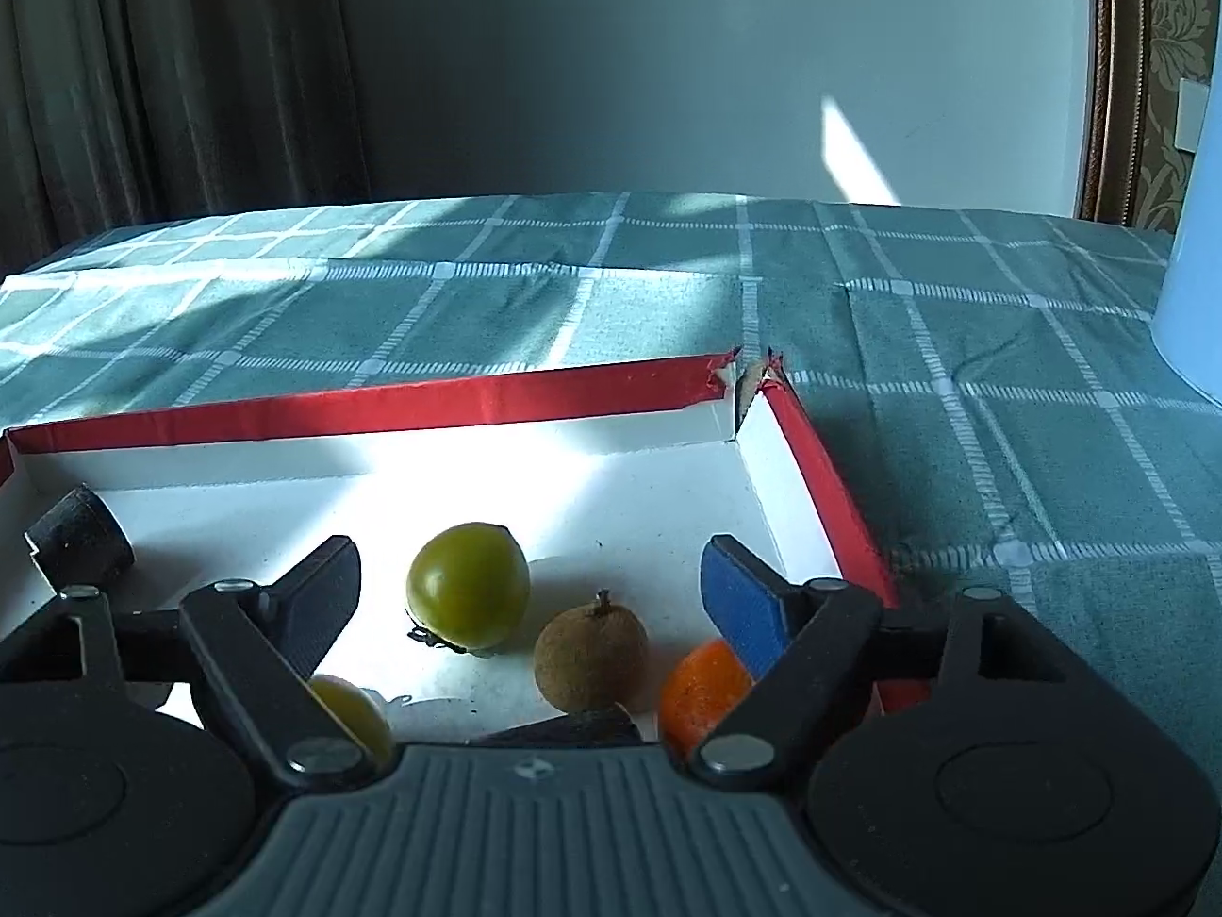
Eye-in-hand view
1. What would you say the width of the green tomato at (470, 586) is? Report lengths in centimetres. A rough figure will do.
3 cm
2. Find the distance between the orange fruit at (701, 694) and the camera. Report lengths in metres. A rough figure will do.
0.14 m
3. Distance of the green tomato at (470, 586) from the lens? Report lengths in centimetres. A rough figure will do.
18 cm
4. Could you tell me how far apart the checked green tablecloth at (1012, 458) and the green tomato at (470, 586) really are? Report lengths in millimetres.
212 mm
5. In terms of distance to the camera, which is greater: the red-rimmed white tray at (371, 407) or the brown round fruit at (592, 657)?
The red-rimmed white tray
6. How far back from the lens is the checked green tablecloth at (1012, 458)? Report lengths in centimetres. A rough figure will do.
23 cm
